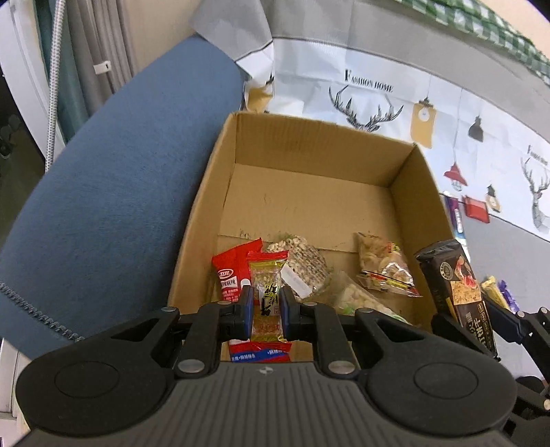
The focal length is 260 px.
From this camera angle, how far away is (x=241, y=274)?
0.909 ft

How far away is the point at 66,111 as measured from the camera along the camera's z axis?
1.626 ft

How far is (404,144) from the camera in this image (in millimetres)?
321

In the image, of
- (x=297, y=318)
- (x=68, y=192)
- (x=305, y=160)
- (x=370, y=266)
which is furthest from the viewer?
(x=305, y=160)

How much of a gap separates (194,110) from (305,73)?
309 mm

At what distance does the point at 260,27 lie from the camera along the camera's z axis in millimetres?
396

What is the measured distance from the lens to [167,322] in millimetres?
80

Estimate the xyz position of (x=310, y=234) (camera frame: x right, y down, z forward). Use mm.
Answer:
(58, 6, 345)

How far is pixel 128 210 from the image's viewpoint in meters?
0.21

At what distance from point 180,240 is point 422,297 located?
30.1 centimetres

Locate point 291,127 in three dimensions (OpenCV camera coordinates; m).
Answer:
(0.032, -0.141, 0.333)

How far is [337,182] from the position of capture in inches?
15.63

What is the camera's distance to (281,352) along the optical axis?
0.24 m

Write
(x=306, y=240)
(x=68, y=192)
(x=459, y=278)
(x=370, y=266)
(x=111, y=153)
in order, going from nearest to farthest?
(x=459, y=278), (x=68, y=192), (x=111, y=153), (x=370, y=266), (x=306, y=240)

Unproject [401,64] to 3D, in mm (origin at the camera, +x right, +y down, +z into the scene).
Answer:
(305, -377, 436)

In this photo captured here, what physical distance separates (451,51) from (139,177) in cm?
68.9

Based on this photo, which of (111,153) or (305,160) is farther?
(305,160)

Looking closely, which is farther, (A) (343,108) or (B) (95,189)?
(A) (343,108)

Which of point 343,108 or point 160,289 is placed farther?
point 343,108

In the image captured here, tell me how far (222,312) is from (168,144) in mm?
230

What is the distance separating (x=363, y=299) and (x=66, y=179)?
1.124 feet

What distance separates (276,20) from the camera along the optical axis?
1.334ft

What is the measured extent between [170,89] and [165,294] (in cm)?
27.2
